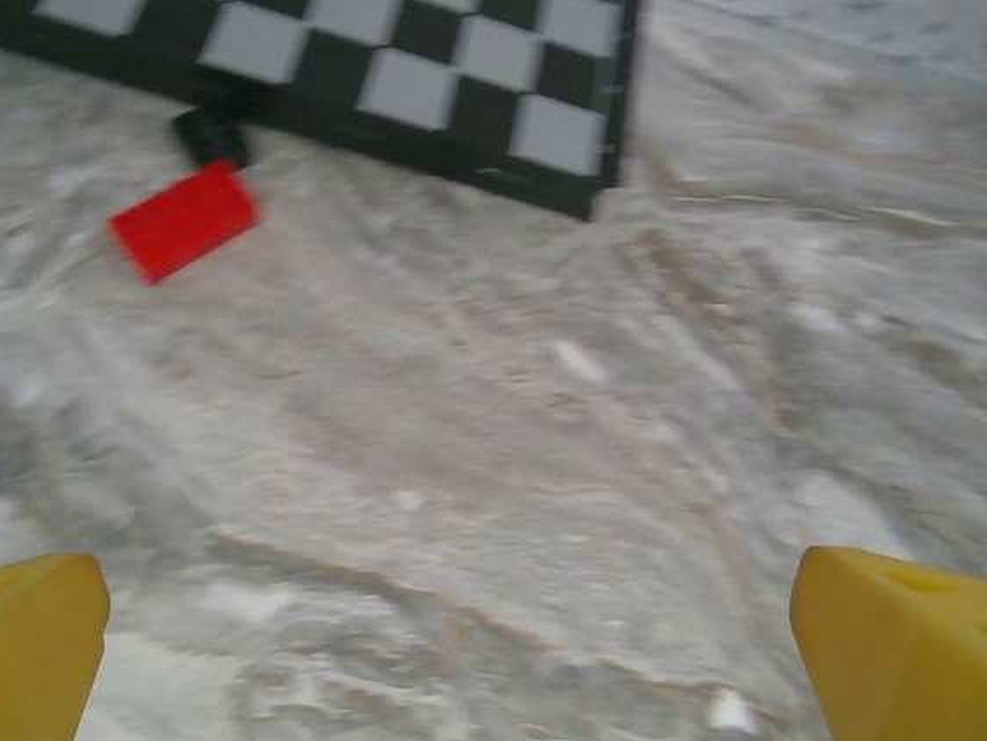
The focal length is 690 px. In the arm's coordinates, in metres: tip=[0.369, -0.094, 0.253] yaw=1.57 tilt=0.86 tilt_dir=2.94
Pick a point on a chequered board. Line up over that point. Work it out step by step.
Chequered board: pixel (469, 27)
Where the gripper would land: (331, 609)
Gap right in the picture ≈ 0.052 m
Gap up in the picture ≈ 0.290 m
Picture right, in the arm's axes = (cos(yaw), sin(yaw)) = (cos(1.57), sin(1.57)) = (0.001, 1.000)
Picture up, in the arm's axes = (-sin(yaw), cos(yaw)) = (-1.000, 0.001)
Move = gap right × picture right + gap up × picture up = 0.052 × (0.001, 1.000) + 0.290 × (-1.000, 0.001) = (-0.290, 0.052) m
Target = tip + move = (0.369, -0.094) + (-0.290, 0.052) = (0.079, -0.042) m
Distance to move = √((-0.290)² + 0.052²) = 0.295 m
Lined up before the move (within 0.02 m)? 0.295 ≥ 0.02, so no
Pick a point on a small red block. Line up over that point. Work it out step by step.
Small red block: pixel (173, 228)
Where the gripper would land: (331, 609)
Gap right in the picture ≈ -0.086 m
Gap up in the picture ≈ 0.166 m
Picture right, in the arm's axes = (cos(yaw), sin(yaw)) = (cos(1.57), sin(1.57)) = (0.001, 1.000)
Picture up, in the arm's axes = (-sin(yaw), cos(yaw)) = (-1.000, 0.001)
Move = gap right × picture right + gap up × picture up = -0.086 × (0.001, 1.000) + 0.166 × (-1.000, 0.001) = (-0.166, -0.086) m
Target = tip + move = (0.369, -0.094) + (-0.166, -0.086) = (0.203, -0.180) m
Distance to move = √((-0.166)² + (-0.086)²) = 0.187 m
Lined up before the move (within 0.02 m)? 0.187 ≥ 0.02, so no
